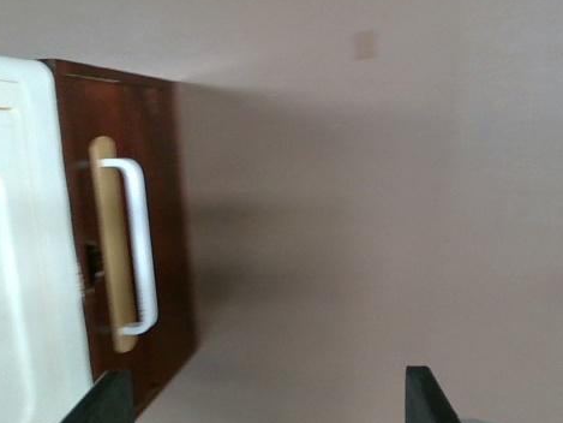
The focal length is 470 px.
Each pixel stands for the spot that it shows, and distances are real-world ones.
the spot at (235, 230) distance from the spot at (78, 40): 0.303 meters.
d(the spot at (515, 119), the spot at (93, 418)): 0.482 meters.
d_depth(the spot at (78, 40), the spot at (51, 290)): 0.205 meters.
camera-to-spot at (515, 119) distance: 0.473 meters.
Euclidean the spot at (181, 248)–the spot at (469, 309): 0.347 meters.
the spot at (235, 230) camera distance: 0.578 meters.
